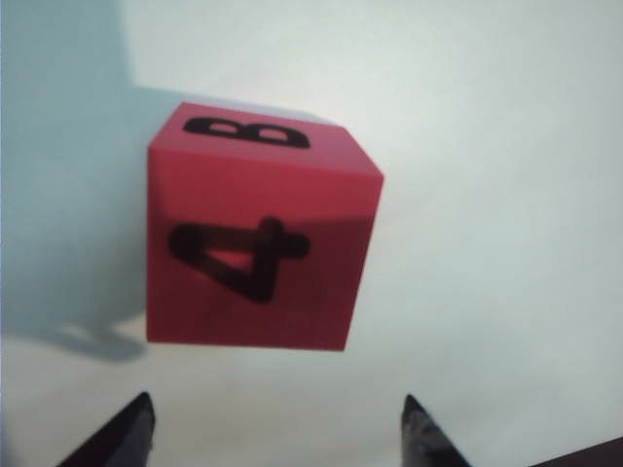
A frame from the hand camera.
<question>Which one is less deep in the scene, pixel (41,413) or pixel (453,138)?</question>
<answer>pixel (453,138)</answer>
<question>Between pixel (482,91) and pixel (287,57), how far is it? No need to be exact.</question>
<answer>6 centimeters</answer>
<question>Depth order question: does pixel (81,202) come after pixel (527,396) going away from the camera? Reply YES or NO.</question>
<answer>NO</answer>
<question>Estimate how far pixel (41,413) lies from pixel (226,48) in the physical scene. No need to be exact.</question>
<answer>16 centimeters</answer>
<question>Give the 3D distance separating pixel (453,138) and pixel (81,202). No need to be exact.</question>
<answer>12 centimeters</answer>
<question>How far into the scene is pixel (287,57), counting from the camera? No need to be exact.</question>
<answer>13 centimeters</answer>
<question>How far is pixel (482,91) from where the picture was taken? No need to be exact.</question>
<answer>14 centimeters</answer>
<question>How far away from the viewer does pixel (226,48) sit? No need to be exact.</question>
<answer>13 centimeters</answer>
